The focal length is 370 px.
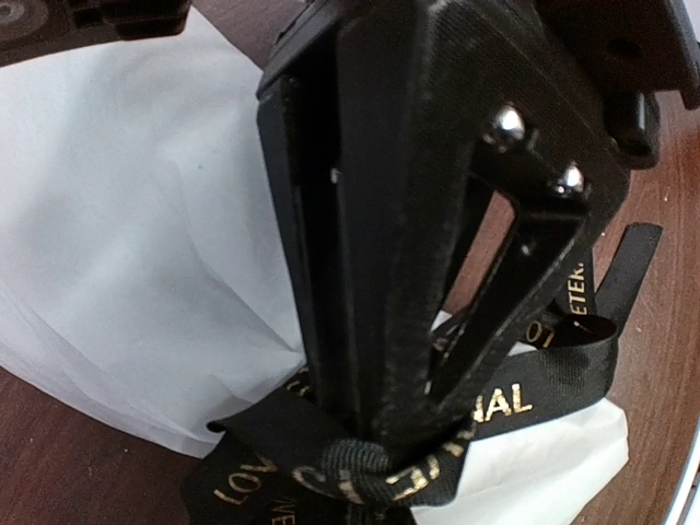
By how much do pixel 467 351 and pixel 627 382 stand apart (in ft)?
0.525

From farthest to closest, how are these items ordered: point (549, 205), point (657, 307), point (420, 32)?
1. point (657, 307)
2. point (549, 205)
3. point (420, 32)

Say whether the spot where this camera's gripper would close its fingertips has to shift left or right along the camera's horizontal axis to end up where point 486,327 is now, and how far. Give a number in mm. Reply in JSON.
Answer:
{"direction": "right", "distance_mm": 25}

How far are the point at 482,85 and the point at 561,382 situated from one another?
109 millimetres

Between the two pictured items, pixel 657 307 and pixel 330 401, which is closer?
pixel 330 401

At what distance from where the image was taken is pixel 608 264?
0.615 ft

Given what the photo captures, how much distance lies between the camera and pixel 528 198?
0.065 meters

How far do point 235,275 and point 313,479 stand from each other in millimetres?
125

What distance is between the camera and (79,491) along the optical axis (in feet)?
0.433

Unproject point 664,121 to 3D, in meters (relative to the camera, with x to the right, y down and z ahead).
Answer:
(0.293, -0.145, 0.248)

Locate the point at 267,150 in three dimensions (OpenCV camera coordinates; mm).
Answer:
(-21, -28, 78)

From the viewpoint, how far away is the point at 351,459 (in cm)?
6.7

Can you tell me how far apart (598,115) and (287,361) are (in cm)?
15.0

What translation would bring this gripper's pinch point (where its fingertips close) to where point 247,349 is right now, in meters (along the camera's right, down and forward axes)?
(-0.053, -0.018, 0.071)

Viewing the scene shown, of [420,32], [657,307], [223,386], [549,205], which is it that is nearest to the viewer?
[420,32]

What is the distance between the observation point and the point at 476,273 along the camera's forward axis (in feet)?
0.603

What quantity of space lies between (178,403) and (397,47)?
0.166m

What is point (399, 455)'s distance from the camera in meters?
0.068

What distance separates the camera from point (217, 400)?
15.2 cm

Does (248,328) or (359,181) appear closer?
(359,181)

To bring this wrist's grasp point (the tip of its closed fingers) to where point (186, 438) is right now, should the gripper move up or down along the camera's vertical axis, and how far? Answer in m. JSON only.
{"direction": "down", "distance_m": 0.022}

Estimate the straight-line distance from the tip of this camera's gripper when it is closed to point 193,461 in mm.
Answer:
100

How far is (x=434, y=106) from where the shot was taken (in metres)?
0.038

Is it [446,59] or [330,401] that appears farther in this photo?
[330,401]

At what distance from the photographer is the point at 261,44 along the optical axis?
0.860 ft

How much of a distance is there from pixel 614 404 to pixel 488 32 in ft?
0.641

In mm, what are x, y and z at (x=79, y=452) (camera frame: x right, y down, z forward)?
(-149, 95, 141)
